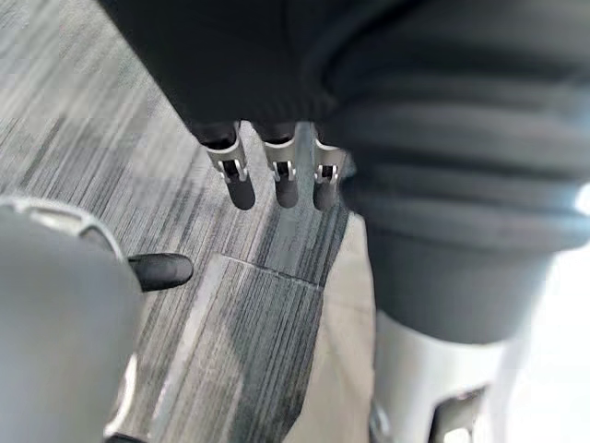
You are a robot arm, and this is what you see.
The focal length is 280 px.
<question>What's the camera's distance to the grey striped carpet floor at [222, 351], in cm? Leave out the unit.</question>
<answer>50.2</answer>
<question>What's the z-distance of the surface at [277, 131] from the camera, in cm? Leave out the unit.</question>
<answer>12.5</answer>
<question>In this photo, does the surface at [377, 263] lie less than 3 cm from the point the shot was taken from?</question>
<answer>no</answer>
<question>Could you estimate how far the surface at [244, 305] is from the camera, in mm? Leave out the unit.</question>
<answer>524</answer>
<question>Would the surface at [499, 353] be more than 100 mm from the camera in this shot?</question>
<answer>no</answer>
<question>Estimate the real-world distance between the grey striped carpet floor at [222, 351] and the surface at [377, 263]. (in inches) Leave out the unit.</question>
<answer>19.9</answer>
